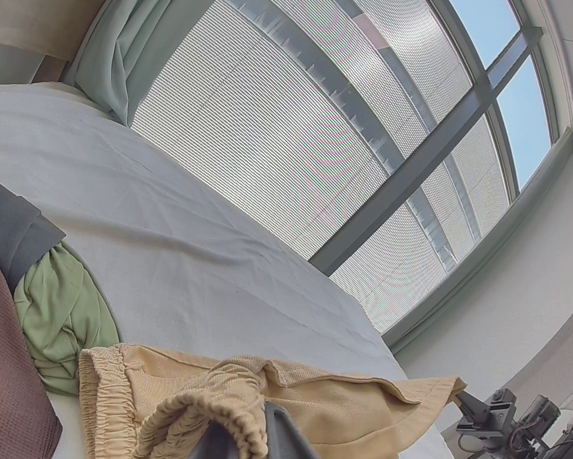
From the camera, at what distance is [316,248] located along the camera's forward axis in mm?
1592

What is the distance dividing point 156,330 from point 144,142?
84.5 cm

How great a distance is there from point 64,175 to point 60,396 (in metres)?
0.362

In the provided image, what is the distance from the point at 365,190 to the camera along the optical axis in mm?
1510

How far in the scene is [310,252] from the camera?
5.217 ft

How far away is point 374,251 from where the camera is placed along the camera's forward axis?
1.604 metres

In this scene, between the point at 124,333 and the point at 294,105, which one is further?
the point at 294,105

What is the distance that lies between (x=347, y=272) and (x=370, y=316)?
52.1cm

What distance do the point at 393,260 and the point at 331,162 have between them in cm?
80.5

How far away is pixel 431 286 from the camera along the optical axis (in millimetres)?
1922

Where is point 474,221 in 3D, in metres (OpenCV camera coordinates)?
(1.444, -0.105, 1.774)

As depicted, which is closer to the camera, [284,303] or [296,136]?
[284,303]

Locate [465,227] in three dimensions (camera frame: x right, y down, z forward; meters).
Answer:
(1.348, -0.055, 1.765)

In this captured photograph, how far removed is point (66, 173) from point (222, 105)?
82.4 centimetres

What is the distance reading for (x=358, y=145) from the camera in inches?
53.50

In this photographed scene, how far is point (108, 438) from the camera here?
0.329 ft

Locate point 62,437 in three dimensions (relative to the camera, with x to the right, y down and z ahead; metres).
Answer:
(-0.159, 0.147, 0.101)

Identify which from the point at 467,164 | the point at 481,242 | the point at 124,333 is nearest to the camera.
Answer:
the point at 124,333

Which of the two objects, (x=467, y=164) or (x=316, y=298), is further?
(x=467, y=164)

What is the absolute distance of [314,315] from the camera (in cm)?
74.7

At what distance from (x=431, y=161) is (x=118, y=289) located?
1.615m

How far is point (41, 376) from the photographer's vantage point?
0.119 meters

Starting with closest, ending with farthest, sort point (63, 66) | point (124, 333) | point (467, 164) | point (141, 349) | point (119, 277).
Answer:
point (141, 349) < point (124, 333) < point (119, 277) < point (63, 66) < point (467, 164)
